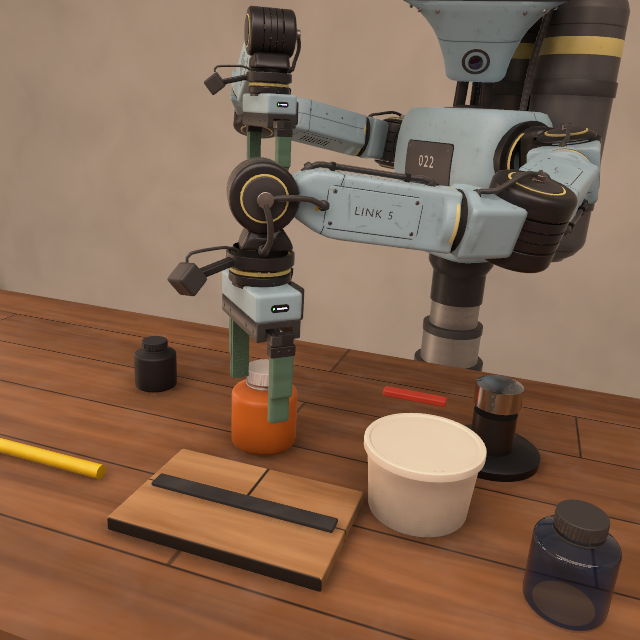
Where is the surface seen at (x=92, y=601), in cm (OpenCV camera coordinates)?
(-18.9, 23.4, 50.8)

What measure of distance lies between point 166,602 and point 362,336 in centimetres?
251.8

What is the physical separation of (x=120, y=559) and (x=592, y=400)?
2.336ft

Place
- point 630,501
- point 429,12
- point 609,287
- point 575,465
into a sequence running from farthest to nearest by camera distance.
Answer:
point 609,287, point 429,12, point 575,465, point 630,501

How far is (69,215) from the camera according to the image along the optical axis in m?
3.361

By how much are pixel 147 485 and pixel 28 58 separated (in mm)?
3228

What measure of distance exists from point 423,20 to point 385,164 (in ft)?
4.919

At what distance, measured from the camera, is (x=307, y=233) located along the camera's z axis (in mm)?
2939

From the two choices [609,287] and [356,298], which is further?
[356,298]

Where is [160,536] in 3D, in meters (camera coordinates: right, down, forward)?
(-0.149, 0.203, 0.573)

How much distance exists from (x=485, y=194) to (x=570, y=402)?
425mm

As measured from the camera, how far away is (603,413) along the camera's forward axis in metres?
0.892

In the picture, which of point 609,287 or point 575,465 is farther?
point 609,287

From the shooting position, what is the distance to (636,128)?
7.784 feet

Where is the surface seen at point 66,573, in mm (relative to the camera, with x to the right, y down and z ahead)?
(-222, 222, 537)

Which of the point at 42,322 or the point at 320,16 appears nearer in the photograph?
the point at 42,322

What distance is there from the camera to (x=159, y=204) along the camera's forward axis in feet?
10.358

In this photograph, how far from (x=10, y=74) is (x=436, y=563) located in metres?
3.516

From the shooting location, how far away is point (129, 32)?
293.7cm

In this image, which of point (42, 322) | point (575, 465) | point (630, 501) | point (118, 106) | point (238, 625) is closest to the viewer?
point (238, 625)

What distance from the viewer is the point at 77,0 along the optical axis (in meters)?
2.977

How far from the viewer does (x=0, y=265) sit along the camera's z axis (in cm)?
362.7

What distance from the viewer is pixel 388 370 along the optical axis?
1002mm
